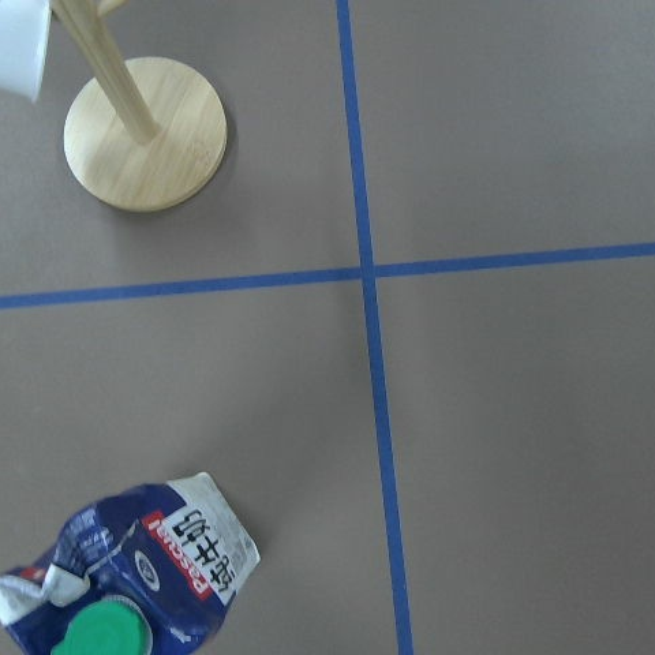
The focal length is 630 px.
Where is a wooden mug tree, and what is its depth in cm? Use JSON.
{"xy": [145, 126], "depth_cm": 47.8}
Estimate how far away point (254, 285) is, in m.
0.484
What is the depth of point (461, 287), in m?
0.480
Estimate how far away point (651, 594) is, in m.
0.432
